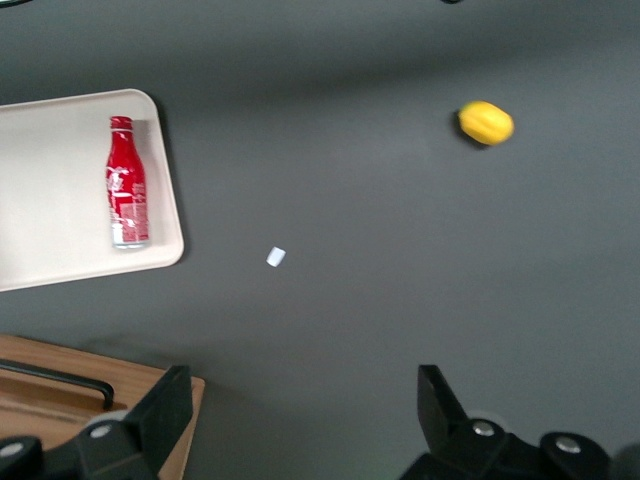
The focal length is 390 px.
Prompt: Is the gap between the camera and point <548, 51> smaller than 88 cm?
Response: yes

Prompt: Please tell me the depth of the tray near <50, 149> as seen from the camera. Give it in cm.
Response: 57.7 cm

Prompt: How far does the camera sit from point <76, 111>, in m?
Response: 0.573 m

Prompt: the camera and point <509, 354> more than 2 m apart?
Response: no

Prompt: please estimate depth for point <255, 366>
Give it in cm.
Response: 63.7 cm

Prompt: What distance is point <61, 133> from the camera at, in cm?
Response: 57.6 cm

